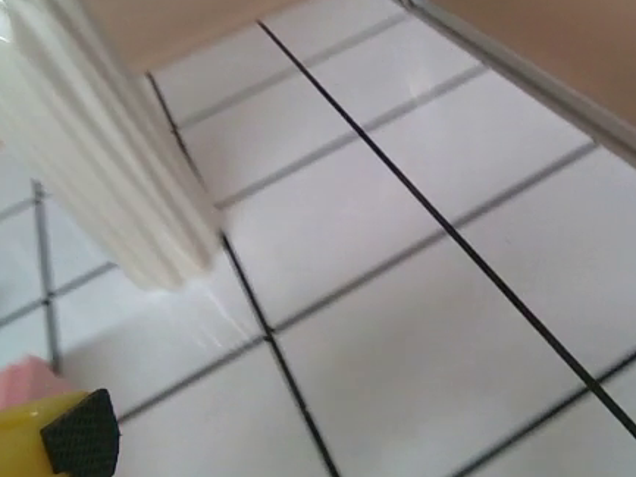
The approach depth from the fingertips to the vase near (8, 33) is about 13.6 cm.
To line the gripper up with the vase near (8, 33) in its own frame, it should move 13.1 cm to the left and 3.8 cm up.
